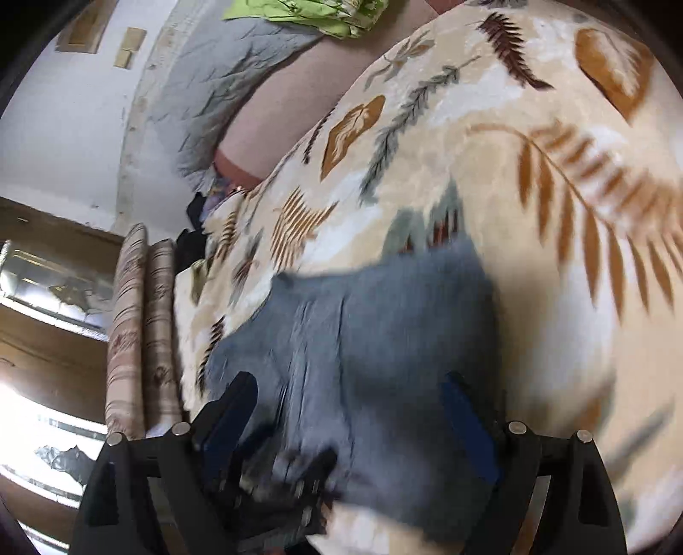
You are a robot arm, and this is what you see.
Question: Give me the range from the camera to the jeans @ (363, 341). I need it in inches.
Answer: 7.1 in.

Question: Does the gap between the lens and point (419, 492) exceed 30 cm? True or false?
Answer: False.

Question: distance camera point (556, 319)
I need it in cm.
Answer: 10.3 cm.

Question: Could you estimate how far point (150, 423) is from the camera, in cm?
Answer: 49.4 cm.

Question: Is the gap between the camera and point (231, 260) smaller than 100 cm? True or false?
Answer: True.

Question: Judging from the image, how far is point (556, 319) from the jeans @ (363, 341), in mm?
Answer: 125 mm.

